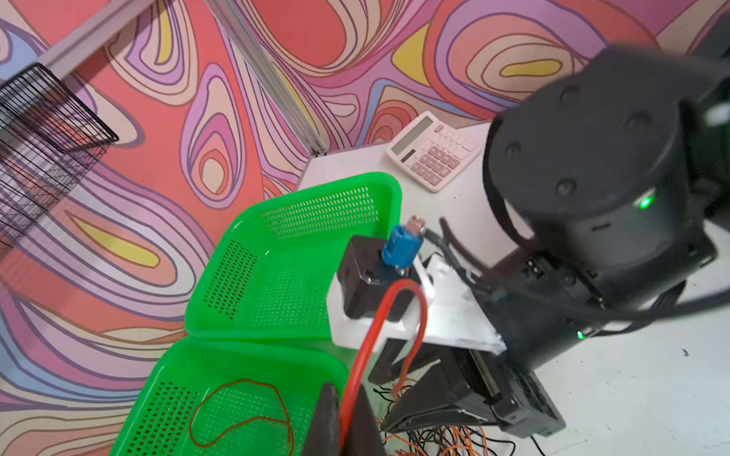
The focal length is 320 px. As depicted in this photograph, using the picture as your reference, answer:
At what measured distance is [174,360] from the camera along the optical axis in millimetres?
500

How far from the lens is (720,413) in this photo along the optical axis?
307 millimetres

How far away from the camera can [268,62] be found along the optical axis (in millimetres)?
705

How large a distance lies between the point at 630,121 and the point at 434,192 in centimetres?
47.2

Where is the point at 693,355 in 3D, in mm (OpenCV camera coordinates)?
(311, 113, 334)

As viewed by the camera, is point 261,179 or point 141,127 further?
point 261,179

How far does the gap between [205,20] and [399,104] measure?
0.429 metres

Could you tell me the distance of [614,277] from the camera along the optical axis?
0.166 meters

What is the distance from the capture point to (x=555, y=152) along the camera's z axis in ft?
0.414

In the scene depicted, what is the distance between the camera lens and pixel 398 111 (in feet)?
2.410

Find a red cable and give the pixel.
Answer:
[373,333]

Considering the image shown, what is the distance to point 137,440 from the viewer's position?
17.86 inches

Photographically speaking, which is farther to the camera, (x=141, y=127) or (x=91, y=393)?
(x=141, y=127)

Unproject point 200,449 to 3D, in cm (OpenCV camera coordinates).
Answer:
(-25.8, 32.1, 48.5)

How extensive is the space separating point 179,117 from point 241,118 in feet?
0.473

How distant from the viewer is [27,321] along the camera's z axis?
15.32 inches

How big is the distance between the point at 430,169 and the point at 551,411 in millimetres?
452

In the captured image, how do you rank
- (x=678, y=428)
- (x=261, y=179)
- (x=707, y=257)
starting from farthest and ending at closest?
(x=261, y=179) > (x=678, y=428) > (x=707, y=257)
